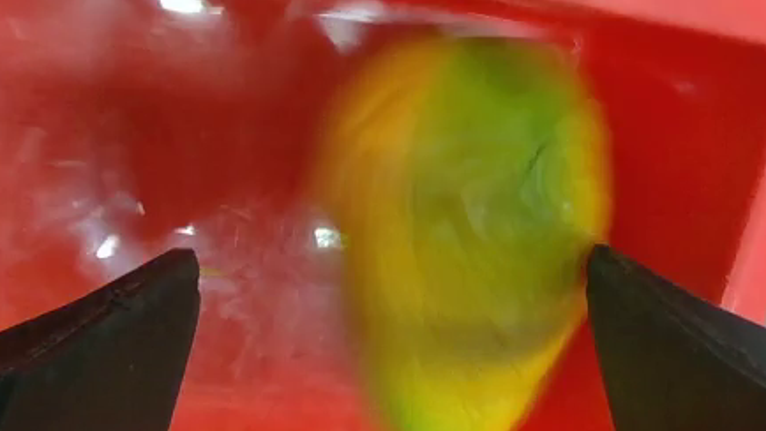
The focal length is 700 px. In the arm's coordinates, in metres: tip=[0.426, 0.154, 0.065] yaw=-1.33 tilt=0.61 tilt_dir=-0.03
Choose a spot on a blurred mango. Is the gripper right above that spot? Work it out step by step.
Blurred mango: pixel (459, 241)
Spot straight below the gripper: (391, 266)
Gap right in the image ≈ 0.011 m
Gap up in the image ≈ 0.012 m
Image right, in the arm's axes = (cos(yaw), sin(yaw)) = (cos(-1.33), sin(-1.33)) = (0.238, -0.971)
Image up, in the arm's axes = (-sin(yaw), cos(yaw)) = (0.971, 0.238)
Move = gap right × image right + gap up × image up = 0.011 × (0.238, -0.971) + 0.012 × (0.971, 0.238) = (0.014, -0.008) m
New position = tip + move = (0.426, 0.154) + (0.014, -0.008) = (0.440, 0.146) m
Distance to move = √(0.014² + (-0.008)²) = 0.016 m
Lined up (within 0.02 m)? 0.016 < 0.02, so yes
